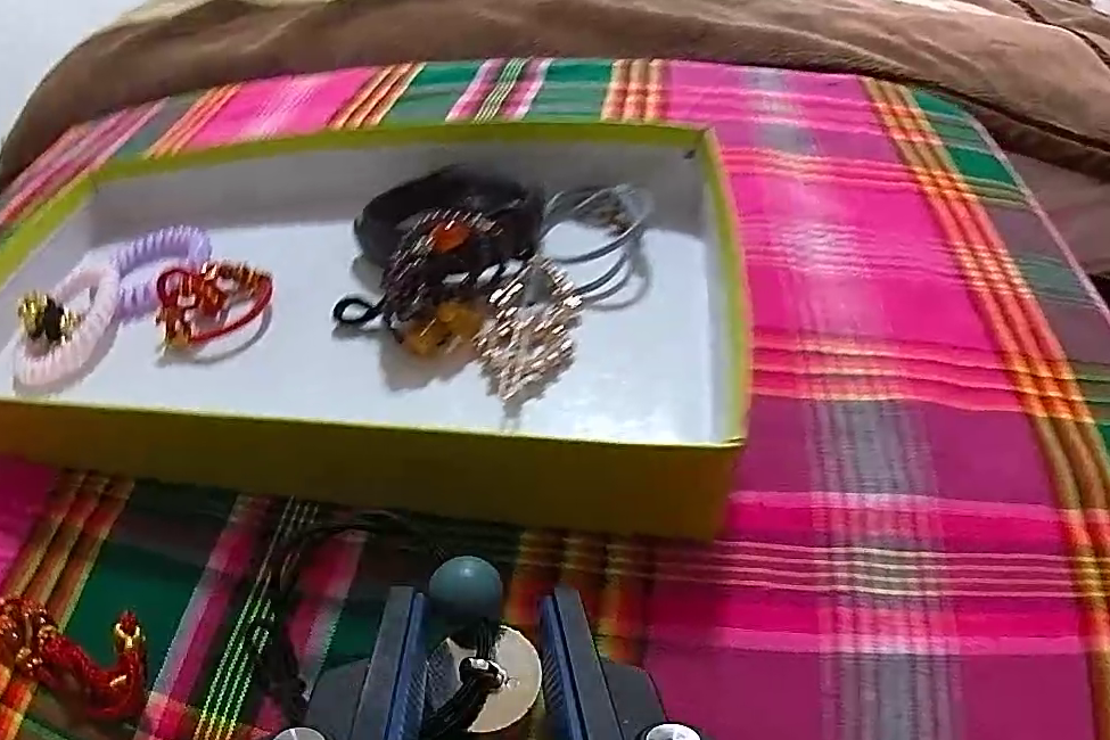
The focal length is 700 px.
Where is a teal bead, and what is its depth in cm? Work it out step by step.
Location: (466, 592)
Edge pixels: (466, 556), (466, 626)
Size in pixels = 626 - 556 = 70 px
Physical size ~ 1.3 cm
Depth = focal length * physical size / size in pixels = 700 * 1.3 / 70 = 13.0 cm
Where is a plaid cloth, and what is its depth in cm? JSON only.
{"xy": [959, 582], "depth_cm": 13.5}
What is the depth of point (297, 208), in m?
0.275
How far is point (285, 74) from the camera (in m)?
0.668
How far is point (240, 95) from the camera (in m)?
0.406
